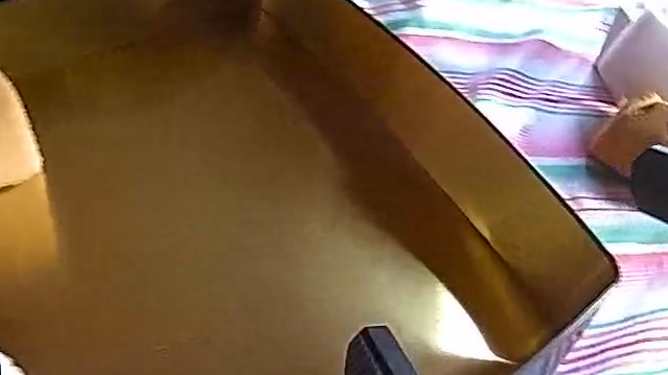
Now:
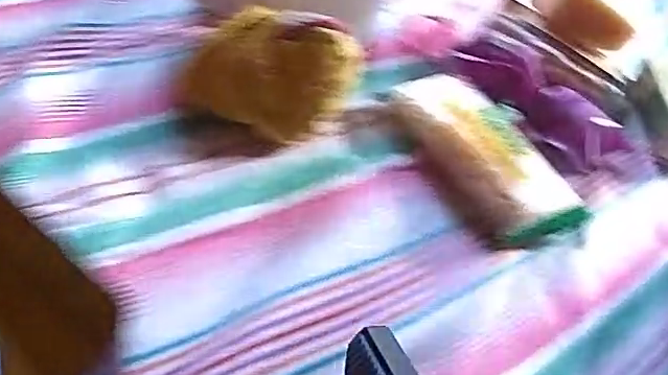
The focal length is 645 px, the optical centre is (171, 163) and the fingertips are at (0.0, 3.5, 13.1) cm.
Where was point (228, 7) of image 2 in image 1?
[627, 90]
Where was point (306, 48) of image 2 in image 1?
out of view
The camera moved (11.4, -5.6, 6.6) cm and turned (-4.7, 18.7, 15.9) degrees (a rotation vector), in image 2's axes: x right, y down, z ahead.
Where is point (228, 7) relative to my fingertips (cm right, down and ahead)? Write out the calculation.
Match in image 1: (627, 90)
Lens distortion: too large to triangulate
Depth by eye ≈ 32.8 cm
Right of the camera ≈ 3.0 cm
Down from the camera ≈ -8.1 cm
Offset = (right, down, depth) - fingertips = (3.0, -8.1, 32.8) - (0.0, 3.5, 13.1) = (3.0, -11.6, 19.7) cm
Between the fingers? no
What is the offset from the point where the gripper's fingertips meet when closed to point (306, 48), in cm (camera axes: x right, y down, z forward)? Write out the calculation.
Match in image 1: out of view, so can't triangulate
Depth by eye ≈ 27.6 cm
Right of the camera = (x - centre x) · depth / focal length = (306 - 171) · 27.6 / 645 = 5.8 cm
Down from the camera = (y - centre y) · depth / focal length = (48 - 163) · 27.6 / 645 = -4.9 cm
Offset = (right, down, depth) - fingertips = (5.8, -4.9, 27.6) - (0.0, 3.5, 13.1) = (5.8, -8.4, 14.5) cm
Between the fingers? no
